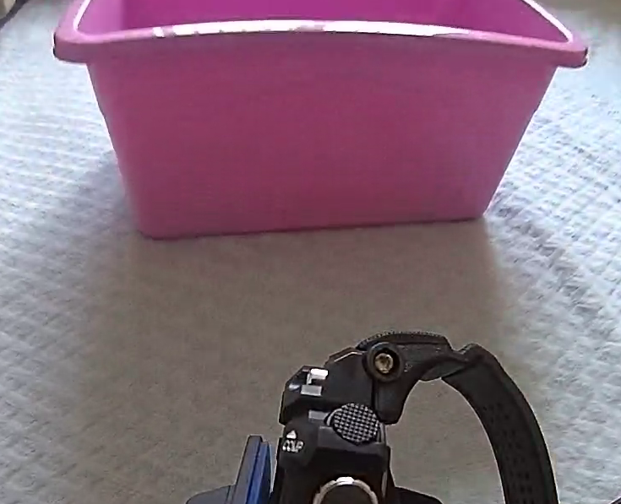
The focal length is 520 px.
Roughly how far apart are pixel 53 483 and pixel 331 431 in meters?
0.266

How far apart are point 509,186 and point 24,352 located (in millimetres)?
446

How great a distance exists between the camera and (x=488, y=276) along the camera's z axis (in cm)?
40.1

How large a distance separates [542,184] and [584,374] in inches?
8.93

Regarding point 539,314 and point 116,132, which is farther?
point 539,314

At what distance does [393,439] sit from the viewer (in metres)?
0.299

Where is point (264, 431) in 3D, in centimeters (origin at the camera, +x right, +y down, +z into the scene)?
(-2.8, 10.8, 30.0)

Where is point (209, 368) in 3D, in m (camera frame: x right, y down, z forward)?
(-0.067, 0.076, 0.330)

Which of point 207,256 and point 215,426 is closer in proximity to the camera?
point 215,426

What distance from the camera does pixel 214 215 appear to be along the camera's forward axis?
0.395 m

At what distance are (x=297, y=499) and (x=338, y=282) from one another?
314 mm

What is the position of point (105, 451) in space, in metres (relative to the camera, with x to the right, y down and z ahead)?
(-0.127, 0.119, 0.283)

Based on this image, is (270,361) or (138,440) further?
(270,361)

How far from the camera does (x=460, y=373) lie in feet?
0.321

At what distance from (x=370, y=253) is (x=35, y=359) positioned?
267 mm

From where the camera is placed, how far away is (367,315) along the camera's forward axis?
1.205ft

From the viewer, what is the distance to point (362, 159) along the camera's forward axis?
1.213 ft

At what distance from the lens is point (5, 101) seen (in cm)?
56.9

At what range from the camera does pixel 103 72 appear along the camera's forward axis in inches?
11.09

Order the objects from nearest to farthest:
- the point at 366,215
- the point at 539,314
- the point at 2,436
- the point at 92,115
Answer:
the point at 2,436
the point at 539,314
the point at 366,215
the point at 92,115

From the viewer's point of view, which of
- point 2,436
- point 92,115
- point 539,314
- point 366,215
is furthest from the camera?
point 92,115

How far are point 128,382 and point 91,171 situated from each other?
0.239 meters

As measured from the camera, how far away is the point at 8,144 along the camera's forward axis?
502 millimetres
